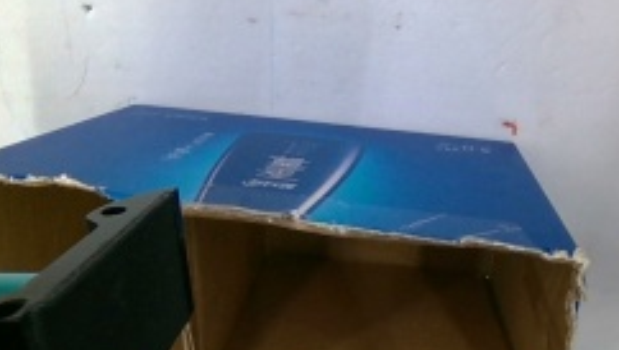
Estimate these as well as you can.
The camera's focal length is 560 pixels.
(1) How far back from the lens is the spot at 349,106 (centimeters)?
Solution: 34.9
(2) How far away from the viewer does the spot at 604,144 sit (centimeters)?
Solution: 32.7
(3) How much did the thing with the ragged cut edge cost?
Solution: I can't tell its cost from the photo.
(4) how far away is the box at pixel 359,182 from the camera in this shot
I need it in centimeters.
Solution: 24.2
(5) Say whether the spot at 257,108 sits closer to the lens than the spot at 354,341 does. (Y/N)
Solution: N.
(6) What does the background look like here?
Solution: A whitish surface with a few marks
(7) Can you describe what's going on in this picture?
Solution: A blue cardboard box with a torn, ragged edge is open toward the camera, showing its plain brown inside. Its printed side has a dark, curved shape and some pale, blurry lettering. A black piece, probably part of the gripper, pokes in at the lower left, and there is a pale, marked surface behind the box.
